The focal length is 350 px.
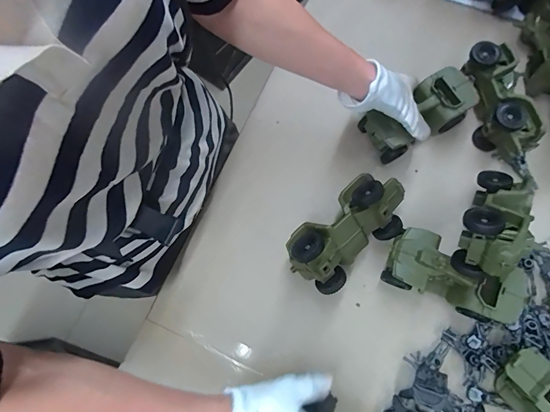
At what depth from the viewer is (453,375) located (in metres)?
0.47

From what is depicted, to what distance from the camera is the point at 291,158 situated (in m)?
0.61

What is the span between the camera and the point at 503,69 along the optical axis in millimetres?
527

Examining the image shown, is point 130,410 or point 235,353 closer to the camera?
point 130,410

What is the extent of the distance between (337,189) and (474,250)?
0.24 metres

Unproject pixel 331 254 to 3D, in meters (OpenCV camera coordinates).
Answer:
(0.077, 0.066, 0.467)

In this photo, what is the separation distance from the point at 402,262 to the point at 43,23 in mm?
435

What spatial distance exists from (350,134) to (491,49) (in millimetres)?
250

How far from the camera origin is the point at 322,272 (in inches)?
17.85

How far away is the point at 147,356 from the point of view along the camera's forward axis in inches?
19.53

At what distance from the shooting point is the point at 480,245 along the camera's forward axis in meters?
0.41

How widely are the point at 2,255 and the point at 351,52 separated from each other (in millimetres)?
400

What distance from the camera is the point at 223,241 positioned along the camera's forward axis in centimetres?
58.2

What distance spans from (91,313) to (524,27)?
39.16 inches

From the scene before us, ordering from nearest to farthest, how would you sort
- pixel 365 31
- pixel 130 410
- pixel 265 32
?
1. pixel 130 410
2. pixel 265 32
3. pixel 365 31

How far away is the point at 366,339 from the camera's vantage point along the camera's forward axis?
0.50 m

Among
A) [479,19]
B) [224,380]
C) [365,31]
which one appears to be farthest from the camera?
[365,31]

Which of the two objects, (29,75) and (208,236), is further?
(208,236)

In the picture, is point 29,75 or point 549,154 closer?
point 29,75

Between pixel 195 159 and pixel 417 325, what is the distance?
1.241 ft

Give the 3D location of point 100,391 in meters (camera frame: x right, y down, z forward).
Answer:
(-0.159, 0.170, 0.325)

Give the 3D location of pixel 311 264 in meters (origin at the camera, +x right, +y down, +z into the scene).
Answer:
(0.050, 0.078, 0.464)

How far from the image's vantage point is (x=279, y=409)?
1.233 feet
